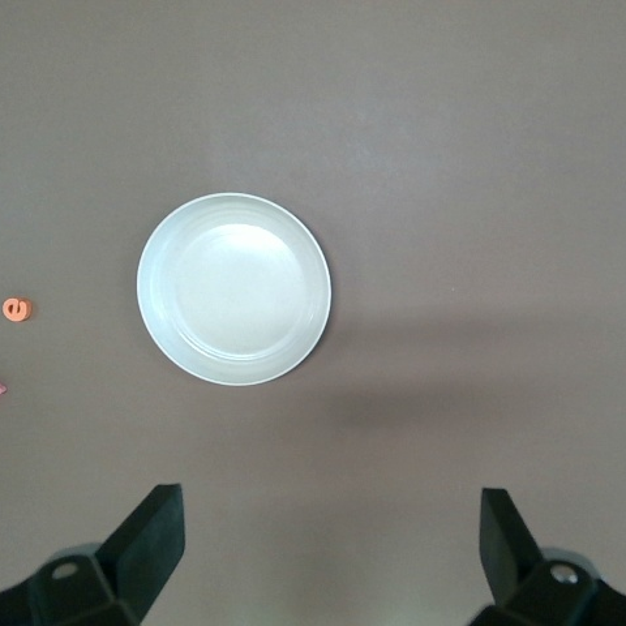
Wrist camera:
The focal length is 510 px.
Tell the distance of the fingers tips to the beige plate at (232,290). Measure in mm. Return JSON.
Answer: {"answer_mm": 403}
